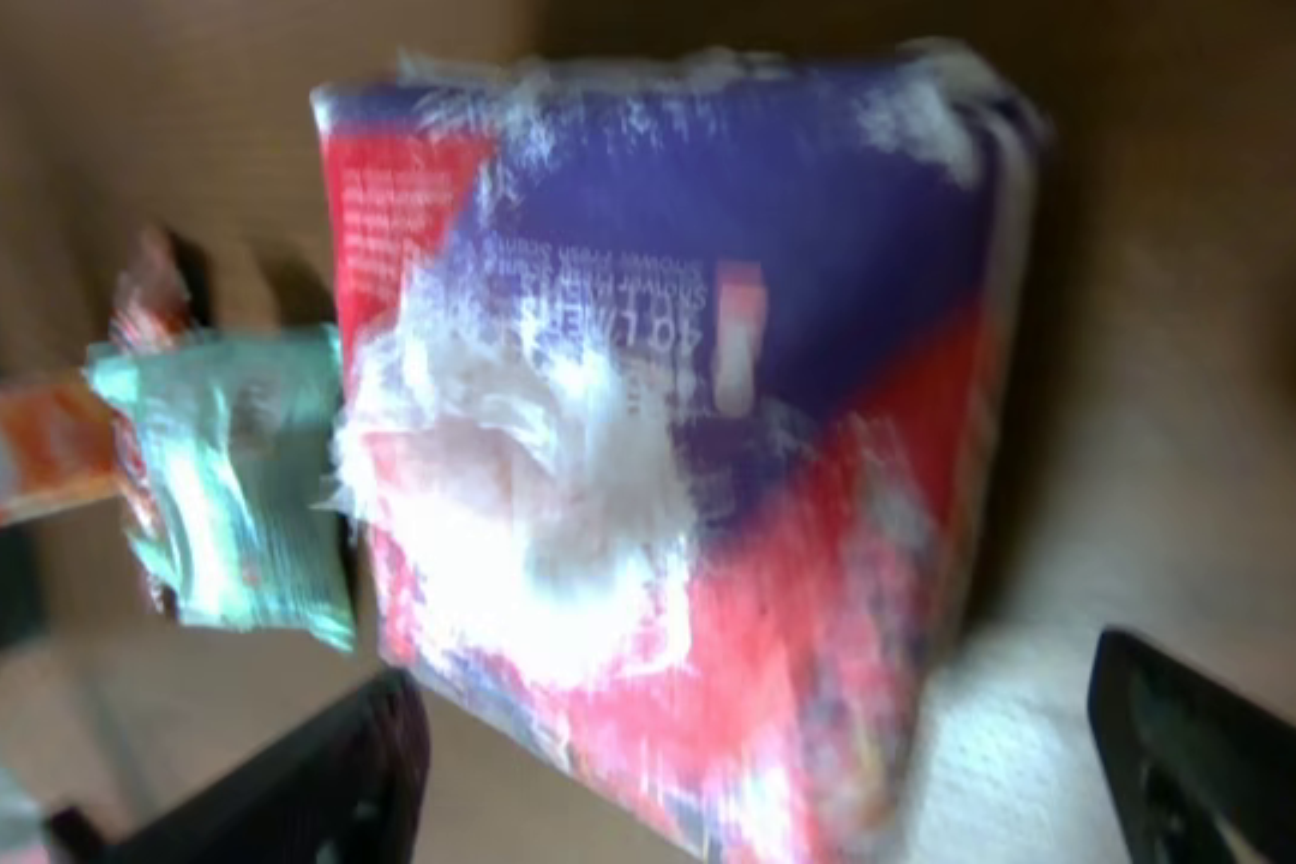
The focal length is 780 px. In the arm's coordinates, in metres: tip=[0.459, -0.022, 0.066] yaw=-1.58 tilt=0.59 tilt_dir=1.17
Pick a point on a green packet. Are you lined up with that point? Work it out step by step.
Green packet: pixel (226, 404)
Where the gripper would land: (835, 623)
Error right in the image: about -0.210 m
Error up in the image: about 0.010 m
Image right, in the arm's axes = (cos(yaw), sin(yaw)) = (cos(-1.58), sin(-1.58)) = (-0.009, -1.000)
Image up, in the arm's axes = (-sin(yaw), cos(yaw)) = (1.000, -0.009)
Move = error right * image right + error up * image up = -0.210 * (-0.009, -1.000) + 0.010 * (1.000, -0.009) = (0.012, 0.210) m
New position = tip + move = (0.459, -0.022) + (0.012, 0.210) = (0.471, 0.188) m
Distance to move = sqrt(0.012^2 + 0.210^2) = 0.210 m
Lined up (within 0.02 m)? 0.210 >= 0.02, so no
